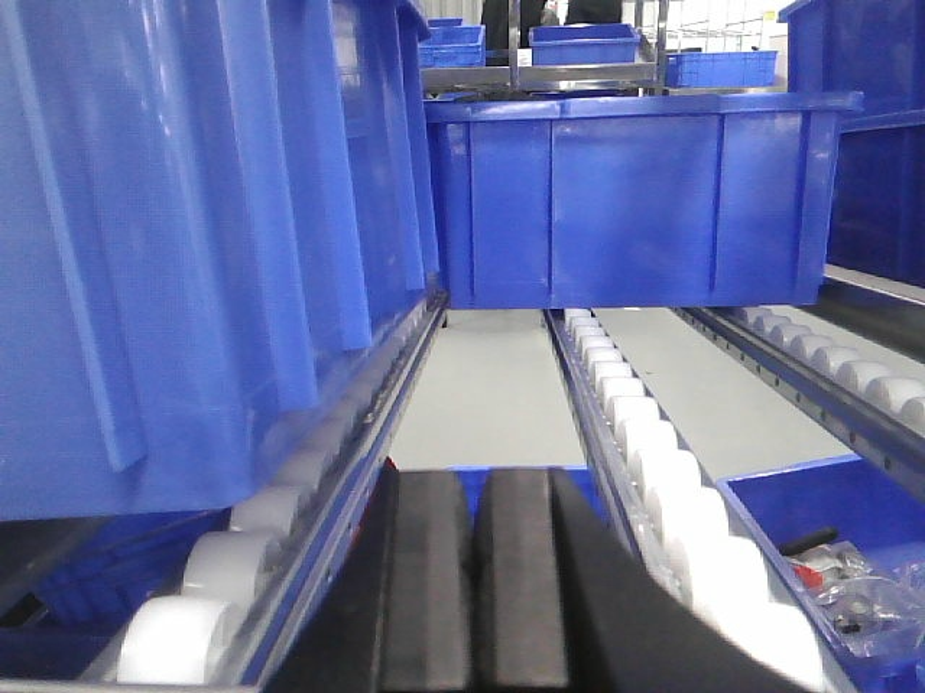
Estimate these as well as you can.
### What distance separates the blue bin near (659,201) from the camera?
59.5 centimeters

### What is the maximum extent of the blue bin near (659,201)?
31.5 centimeters

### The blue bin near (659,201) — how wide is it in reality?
16.7 centimeters

